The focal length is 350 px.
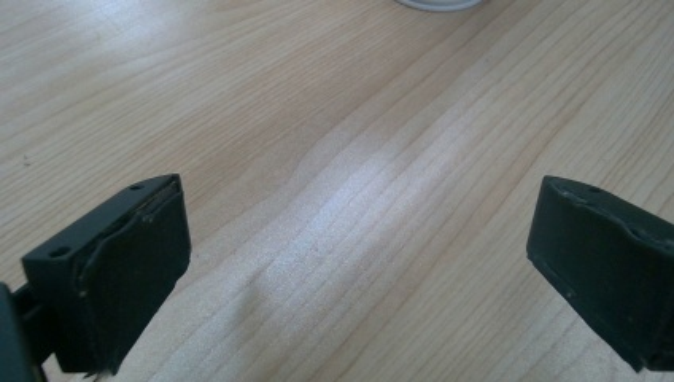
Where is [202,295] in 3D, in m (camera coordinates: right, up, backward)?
(-0.049, -0.038, -0.125)

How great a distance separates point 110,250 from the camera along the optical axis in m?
0.063

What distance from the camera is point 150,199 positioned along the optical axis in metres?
0.077

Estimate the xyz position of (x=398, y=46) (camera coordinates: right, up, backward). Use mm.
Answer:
(32, 75, -180)

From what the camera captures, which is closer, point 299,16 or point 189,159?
point 189,159

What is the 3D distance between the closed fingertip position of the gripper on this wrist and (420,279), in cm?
4.0

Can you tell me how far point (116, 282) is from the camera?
0.065m

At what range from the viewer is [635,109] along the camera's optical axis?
16.1 centimetres

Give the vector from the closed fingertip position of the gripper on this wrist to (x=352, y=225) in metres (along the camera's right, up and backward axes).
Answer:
(-0.004, -0.011, -0.025)

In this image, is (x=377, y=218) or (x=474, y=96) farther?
(x=474, y=96)

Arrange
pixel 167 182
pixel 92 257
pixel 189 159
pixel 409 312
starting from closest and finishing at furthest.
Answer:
pixel 92 257 → pixel 167 182 → pixel 409 312 → pixel 189 159

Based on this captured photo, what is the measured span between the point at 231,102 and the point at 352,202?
77 millimetres

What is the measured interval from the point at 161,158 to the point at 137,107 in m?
0.034

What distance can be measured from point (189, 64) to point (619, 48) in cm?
22.3

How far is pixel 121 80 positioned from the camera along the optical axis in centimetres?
17.1

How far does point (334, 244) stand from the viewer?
0.437ft

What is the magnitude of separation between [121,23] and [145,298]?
182 millimetres

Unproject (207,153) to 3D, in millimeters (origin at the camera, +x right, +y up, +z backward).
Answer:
(-57, 17, -152)

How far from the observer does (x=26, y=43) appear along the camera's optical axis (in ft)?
0.598

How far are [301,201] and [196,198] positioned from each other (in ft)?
0.143

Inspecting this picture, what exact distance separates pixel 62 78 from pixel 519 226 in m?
0.224

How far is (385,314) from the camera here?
12.1 cm

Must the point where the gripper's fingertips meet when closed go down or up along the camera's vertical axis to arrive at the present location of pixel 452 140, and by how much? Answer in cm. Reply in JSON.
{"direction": "up", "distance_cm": 2.4}

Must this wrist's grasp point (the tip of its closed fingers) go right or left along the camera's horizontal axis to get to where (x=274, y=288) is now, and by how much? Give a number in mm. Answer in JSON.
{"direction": "left", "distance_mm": 33}

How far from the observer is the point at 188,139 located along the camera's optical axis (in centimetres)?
15.5

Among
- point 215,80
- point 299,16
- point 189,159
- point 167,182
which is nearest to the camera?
point 167,182

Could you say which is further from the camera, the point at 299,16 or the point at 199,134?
the point at 299,16
